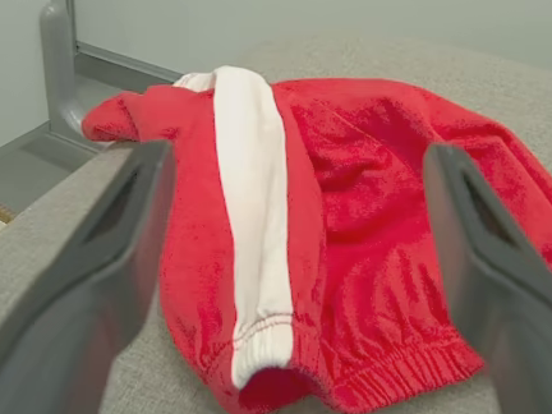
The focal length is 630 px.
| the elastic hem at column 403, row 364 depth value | 23.7 cm |
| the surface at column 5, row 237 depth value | 31.8 cm |
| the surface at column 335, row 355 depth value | 23.7 cm |
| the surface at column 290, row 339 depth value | 20.4 cm |
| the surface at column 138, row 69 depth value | 105.3 cm |
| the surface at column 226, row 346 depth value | 21.6 cm |
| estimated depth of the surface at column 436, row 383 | 23.6 cm |
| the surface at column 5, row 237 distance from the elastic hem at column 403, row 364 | 20.4 cm |
